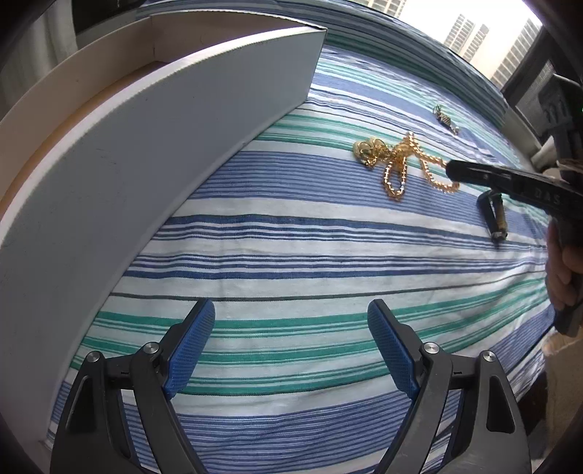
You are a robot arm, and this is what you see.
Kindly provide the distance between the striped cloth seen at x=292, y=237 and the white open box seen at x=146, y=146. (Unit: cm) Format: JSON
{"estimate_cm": 11.3}
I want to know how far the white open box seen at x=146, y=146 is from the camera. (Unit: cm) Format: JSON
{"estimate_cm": 9.0}
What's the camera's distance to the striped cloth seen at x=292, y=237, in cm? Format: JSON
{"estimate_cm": 16.1}
